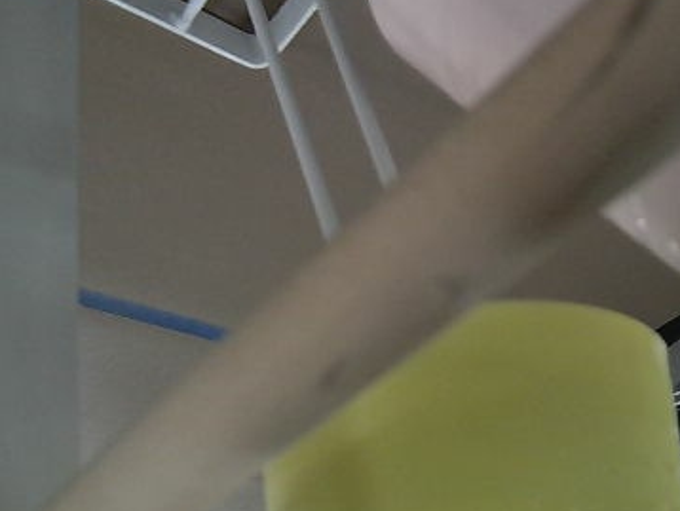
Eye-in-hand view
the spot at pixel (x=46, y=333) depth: 155 mm
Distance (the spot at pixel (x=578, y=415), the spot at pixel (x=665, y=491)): 23 mm
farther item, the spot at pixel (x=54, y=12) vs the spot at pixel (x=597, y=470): The spot at pixel (x=54, y=12)
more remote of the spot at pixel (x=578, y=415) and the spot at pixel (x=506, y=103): The spot at pixel (x=578, y=415)
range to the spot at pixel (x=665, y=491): 133 mm
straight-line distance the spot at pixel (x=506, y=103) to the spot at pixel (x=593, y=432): 74 mm
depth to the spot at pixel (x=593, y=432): 125 mm
